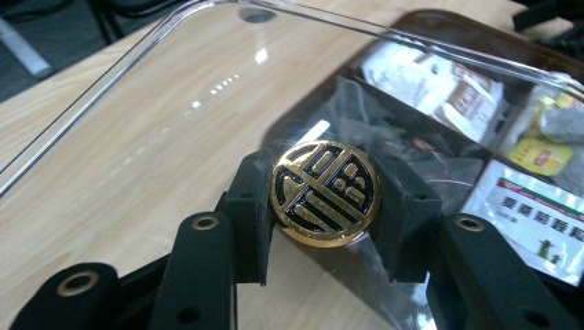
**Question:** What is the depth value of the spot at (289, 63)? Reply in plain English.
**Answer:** From where the picture was taken, the spot at (289, 63) is about 0.332 m away.

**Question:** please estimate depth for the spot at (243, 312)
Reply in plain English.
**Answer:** The spot at (243, 312) lies at roughly 0.200 m from the camera.

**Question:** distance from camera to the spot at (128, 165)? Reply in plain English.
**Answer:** The camera sees the spot at (128, 165) at a depth of 0.260 m.

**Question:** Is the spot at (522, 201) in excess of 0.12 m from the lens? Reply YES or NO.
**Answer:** YES

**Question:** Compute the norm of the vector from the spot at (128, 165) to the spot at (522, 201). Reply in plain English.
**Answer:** The direct distance between the spot at (128, 165) and the spot at (522, 201) works out to 0.299 m.

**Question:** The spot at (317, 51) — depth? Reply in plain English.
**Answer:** Seen from the camera, the spot at (317, 51) lies at a depth of 0.343 m.

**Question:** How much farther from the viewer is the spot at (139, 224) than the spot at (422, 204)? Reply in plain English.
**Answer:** The additional distance from the camera to the spot at (139, 224), beyond the spot at (422, 204), is 0.159 m.

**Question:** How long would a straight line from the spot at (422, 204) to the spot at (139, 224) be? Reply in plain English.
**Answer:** distance from the spot at (422, 204) to the spot at (139, 224) is roughly 0.222 m

